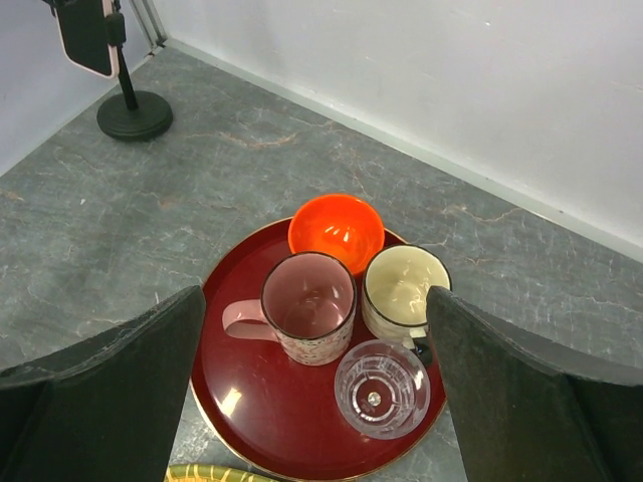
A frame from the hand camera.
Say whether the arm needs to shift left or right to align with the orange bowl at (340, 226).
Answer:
Right.
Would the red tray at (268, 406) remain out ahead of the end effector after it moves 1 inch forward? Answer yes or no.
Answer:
Yes.
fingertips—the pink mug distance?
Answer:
12.4 inches.
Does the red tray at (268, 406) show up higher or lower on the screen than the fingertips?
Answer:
Lower.
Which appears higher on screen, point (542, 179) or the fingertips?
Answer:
Point (542, 179).
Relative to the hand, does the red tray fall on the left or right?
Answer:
Left.
